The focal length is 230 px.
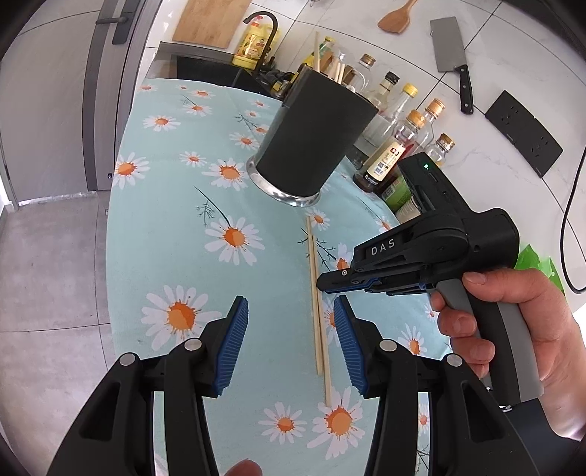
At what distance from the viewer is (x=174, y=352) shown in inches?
2.70

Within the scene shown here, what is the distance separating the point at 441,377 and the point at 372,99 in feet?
1.837

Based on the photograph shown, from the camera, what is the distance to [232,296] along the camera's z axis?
0.189 metres

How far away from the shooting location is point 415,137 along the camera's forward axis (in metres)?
0.377

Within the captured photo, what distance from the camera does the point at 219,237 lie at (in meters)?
0.220

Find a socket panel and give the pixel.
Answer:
(523, 132)

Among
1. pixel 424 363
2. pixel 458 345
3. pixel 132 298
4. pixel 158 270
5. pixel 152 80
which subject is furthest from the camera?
pixel 152 80

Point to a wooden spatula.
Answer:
(397, 16)

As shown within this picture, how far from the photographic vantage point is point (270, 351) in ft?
0.568

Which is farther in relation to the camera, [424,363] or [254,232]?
[254,232]

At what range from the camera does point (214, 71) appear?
0.751 meters

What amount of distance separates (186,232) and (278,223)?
0.361 feet

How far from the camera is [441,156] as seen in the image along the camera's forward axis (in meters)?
0.367

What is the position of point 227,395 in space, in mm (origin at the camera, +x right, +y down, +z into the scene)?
(-48, 113, 134)

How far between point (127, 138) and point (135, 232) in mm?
170

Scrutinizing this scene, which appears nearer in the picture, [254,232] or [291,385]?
[291,385]

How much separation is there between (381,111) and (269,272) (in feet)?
1.544

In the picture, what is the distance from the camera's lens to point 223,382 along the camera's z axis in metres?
0.070

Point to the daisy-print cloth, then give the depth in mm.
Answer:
[188,226], 209 mm

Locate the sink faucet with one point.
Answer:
(275, 29)

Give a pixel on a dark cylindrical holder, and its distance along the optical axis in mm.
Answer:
[311,136], 244 mm

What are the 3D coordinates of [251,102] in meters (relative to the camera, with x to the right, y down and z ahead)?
(-0.105, -0.348, 0.510)

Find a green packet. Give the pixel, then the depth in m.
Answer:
(398, 192), 0.438 m
